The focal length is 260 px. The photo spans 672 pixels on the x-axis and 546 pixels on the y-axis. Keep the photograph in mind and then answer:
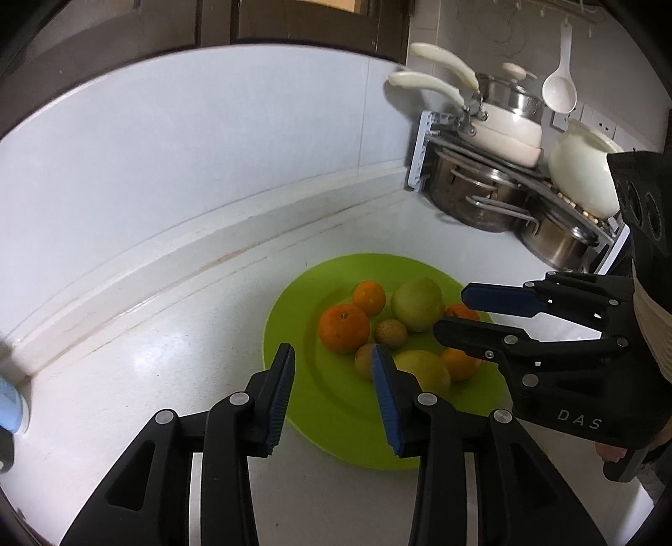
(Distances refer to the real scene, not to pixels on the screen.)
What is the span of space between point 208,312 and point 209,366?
6.4 centimetres

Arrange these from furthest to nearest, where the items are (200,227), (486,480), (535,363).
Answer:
(200,227) → (535,363) → (486,480)

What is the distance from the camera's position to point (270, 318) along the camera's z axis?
218 mm

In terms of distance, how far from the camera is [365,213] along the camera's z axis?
15.76 inches

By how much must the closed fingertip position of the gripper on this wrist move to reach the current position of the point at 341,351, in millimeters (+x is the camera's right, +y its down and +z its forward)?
(7, 19, 74)

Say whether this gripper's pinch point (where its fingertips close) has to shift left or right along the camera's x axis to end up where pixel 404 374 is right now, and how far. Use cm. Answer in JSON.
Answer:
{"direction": "right", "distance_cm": 2.8}

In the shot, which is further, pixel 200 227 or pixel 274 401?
pixel 200 227

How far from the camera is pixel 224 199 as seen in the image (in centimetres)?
26.9

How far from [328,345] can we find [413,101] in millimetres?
441

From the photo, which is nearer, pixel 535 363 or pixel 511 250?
pixel 535 363

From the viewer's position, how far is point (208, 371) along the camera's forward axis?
0.648 ft

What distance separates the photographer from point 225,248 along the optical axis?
29.2cm

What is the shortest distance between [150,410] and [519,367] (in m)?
0.26

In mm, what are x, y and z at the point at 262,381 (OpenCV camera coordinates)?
(-27, 37, 92)

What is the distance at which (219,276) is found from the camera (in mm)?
280

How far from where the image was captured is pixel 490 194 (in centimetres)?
34.1

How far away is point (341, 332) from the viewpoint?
198 millimetres

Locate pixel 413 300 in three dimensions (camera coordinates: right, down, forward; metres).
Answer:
(0.069, 0.013, 0.211)

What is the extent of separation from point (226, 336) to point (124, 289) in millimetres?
138

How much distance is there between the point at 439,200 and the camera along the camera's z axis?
0.43 meters

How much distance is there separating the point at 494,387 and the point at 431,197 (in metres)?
0.38

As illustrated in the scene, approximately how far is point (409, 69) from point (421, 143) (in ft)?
0.47

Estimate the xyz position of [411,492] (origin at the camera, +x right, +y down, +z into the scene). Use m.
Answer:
(0.057, 0.151, 0.136)

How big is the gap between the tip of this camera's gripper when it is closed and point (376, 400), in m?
0.09

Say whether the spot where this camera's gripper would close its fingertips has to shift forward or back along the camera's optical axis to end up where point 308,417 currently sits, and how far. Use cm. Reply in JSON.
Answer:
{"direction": "forward", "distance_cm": 3.2}

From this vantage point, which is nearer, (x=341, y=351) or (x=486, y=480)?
(x=486, y=480)

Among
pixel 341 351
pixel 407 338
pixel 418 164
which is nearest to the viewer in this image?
pixel 341 351
